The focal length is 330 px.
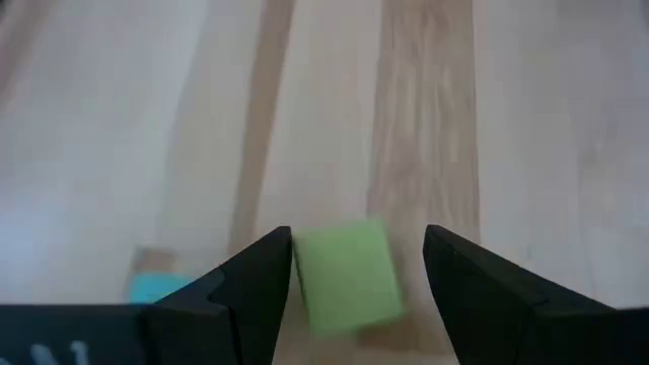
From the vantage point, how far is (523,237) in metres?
0.115

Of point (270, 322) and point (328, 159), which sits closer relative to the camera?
point (270, 322)

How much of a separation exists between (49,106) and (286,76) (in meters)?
0.092

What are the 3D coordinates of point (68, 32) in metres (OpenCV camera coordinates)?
(-0.109, -0.063, 0.135)

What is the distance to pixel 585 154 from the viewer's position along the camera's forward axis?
0.413 feet

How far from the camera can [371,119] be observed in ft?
0.418

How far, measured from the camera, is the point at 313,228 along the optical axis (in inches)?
4.49

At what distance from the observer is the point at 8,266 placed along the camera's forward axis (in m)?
0.107

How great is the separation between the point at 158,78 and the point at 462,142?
122 millimetres

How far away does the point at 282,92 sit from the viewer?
0.130m

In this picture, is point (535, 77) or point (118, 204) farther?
point (535, 77)

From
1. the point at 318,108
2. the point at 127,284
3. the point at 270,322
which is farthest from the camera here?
the point at 318,108

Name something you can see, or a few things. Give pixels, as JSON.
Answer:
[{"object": "light blue block", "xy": [153, 287]}]

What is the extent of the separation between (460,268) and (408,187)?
0.042 m

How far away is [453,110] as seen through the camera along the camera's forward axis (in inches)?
5.11

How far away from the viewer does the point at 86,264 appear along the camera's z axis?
10.8 cm

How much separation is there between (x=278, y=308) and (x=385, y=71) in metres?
0.099

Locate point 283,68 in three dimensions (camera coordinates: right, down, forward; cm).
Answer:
(-1.9, -4.7, 13.3)
